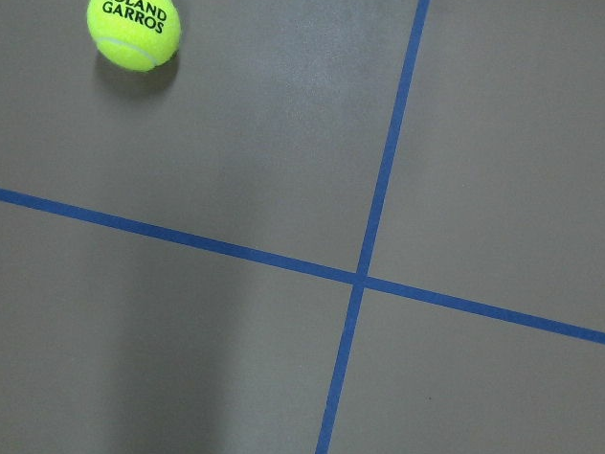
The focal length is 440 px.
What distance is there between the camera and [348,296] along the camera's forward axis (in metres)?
0.38

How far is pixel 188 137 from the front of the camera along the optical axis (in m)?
0.38

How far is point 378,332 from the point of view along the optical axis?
38.3cm

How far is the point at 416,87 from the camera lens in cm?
39.9

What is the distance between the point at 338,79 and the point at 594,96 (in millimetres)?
243

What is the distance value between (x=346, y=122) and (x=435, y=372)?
23.1 centimetres

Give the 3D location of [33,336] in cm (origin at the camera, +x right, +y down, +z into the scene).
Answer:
(-21.8, 8.9, 35.8)

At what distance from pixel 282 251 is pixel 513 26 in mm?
299

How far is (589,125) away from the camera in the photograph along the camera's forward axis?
1.352 feet

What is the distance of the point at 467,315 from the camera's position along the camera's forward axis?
390 mm

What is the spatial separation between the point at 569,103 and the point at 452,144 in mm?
121

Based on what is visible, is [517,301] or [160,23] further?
[517,301]

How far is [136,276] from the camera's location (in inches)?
14.50

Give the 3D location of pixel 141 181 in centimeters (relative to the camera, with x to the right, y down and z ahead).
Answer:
(-13.6, -3.8, 37.2)

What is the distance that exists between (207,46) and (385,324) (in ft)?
0.94

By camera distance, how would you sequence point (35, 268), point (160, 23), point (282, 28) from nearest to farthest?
1. point (160, 23)
2. point (35, 268)
3. point (282, 28)

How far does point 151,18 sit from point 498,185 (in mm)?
319

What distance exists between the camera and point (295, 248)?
1.249ft

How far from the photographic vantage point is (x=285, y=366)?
0.37 meters

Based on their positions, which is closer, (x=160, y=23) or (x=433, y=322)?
(x=160, y=23)

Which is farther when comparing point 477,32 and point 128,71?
point 477,32

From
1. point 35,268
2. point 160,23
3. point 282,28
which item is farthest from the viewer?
point 282,28

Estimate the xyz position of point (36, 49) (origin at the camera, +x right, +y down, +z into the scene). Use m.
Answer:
(-0.224, -0.150, 0.371)
